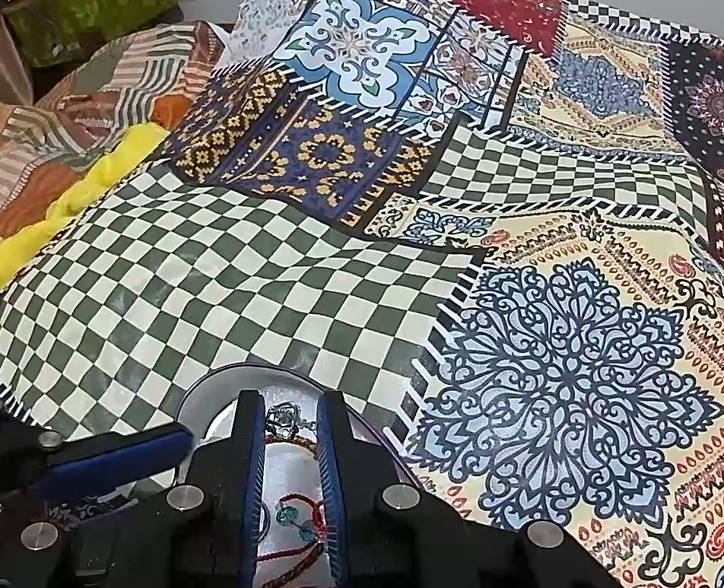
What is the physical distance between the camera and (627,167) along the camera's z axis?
29.8cm

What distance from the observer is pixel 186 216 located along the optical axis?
266 mm

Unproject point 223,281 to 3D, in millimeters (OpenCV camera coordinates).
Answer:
(-72, -7, 239)

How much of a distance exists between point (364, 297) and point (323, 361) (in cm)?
3.6

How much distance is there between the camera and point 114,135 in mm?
717

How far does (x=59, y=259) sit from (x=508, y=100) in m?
0.376

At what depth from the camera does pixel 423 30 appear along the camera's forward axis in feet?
1.258

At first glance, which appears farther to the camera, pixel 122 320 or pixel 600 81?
pixel 600 81

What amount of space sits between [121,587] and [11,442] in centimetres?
8.9

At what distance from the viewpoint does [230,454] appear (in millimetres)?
91

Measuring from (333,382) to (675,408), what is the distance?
0.150 m

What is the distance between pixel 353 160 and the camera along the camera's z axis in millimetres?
332

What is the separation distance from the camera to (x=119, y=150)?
43.0 centimetres

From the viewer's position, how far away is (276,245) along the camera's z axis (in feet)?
0.854

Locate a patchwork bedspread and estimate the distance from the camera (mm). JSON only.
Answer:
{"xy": [564, 260], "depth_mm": 221}

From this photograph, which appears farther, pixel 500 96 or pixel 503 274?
pixel 500 96

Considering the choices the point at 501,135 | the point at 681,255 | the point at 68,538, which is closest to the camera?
the point at 68,538

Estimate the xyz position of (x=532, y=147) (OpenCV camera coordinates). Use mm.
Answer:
(141, -115, 349)
